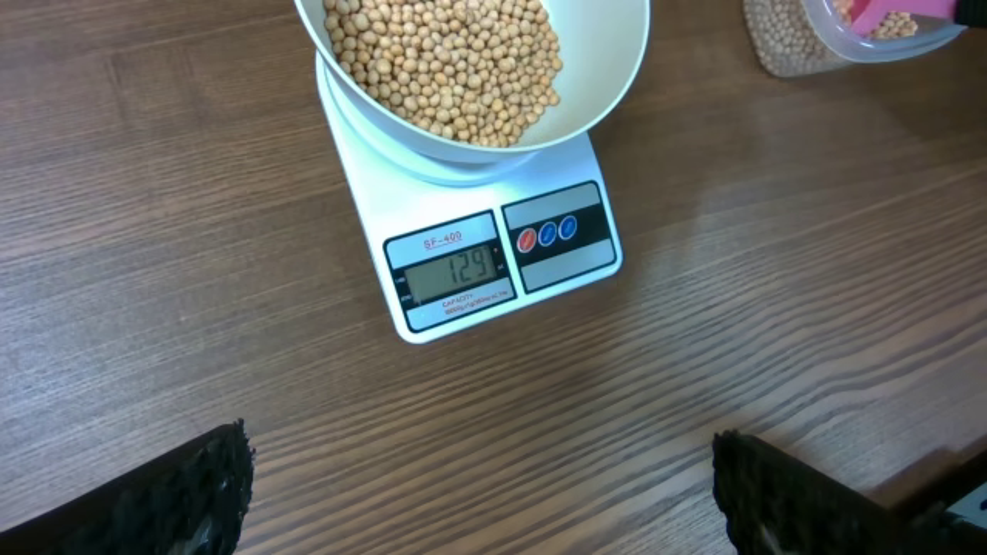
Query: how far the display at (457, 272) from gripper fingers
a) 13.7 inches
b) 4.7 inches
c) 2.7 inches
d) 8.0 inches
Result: d)
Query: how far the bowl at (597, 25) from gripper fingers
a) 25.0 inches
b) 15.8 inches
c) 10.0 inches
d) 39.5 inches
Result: c)
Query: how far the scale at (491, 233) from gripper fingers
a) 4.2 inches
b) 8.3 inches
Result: b)
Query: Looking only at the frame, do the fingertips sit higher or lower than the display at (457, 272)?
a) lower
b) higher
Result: a)
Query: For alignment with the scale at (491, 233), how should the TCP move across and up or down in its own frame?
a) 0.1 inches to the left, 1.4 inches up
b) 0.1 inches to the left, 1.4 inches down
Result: b)
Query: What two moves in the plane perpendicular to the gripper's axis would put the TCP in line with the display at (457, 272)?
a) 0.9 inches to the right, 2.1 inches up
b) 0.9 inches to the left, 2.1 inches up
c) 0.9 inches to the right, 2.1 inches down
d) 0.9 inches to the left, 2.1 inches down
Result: d)
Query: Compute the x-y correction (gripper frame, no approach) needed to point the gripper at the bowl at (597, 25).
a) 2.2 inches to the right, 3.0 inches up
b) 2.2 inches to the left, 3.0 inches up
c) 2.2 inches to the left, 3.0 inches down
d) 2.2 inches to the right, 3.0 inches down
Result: a)
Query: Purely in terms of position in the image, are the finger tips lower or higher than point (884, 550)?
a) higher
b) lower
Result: a)
